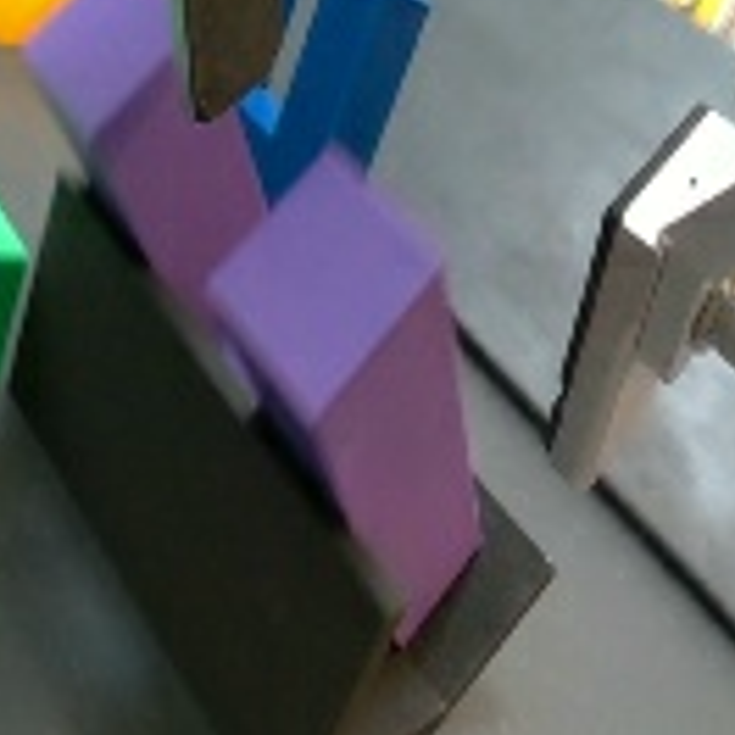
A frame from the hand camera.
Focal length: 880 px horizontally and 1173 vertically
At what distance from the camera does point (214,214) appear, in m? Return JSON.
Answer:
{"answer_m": 0.21}
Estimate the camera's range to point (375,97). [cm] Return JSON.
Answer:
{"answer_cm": 36}
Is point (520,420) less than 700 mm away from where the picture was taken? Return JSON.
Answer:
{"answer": true}
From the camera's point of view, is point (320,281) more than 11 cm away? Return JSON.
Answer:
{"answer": true}
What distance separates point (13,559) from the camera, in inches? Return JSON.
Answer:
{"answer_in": 7}
